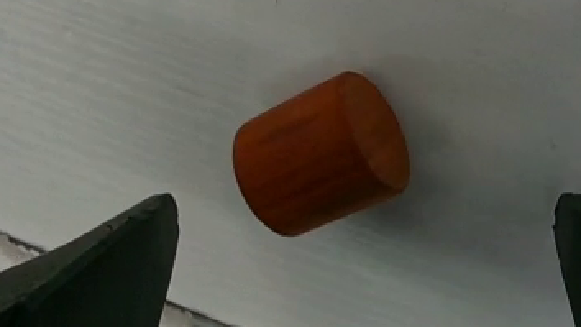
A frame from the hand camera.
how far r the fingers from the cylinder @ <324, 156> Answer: About 2.8 cm.
